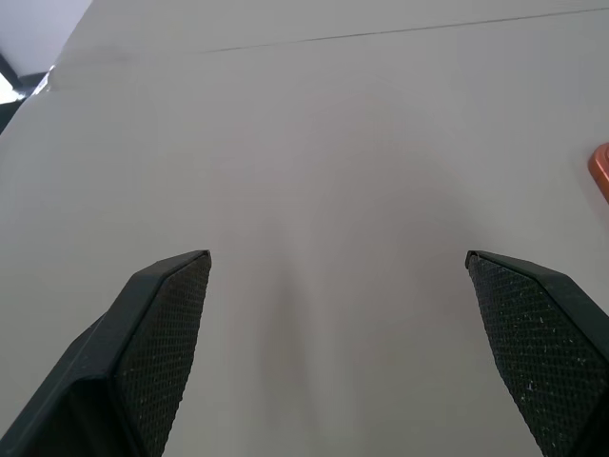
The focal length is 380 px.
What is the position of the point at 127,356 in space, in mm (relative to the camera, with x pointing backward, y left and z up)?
(-58, 28, -20)

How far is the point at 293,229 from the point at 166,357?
0.10m

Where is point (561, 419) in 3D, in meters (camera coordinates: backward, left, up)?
(-0.063, -0.044, -0.033)

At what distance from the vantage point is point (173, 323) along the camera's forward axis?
7.4 centimetres

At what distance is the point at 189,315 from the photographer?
8.4 cm

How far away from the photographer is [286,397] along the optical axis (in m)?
0.12

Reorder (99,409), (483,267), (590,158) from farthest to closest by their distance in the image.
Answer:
(590,158)
(483,267)
(99,409)

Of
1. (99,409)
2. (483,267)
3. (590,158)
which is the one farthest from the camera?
(590,158)

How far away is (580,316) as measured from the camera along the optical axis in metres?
0.06

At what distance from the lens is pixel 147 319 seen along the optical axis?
0.210 ft

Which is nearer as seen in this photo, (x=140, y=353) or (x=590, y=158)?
(x=140, y=353)

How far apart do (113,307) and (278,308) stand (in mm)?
86

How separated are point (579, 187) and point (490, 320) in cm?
12.6

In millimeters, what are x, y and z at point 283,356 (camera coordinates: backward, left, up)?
(-134, 8, -45)

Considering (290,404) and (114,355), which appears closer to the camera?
(114,355)

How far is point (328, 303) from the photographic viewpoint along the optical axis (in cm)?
14.6

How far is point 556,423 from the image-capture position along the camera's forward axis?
0.07 m

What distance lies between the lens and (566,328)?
0.06m

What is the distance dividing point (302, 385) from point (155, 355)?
2.87 inches

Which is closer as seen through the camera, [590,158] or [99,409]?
[99,409]

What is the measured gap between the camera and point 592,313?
0.206 feet
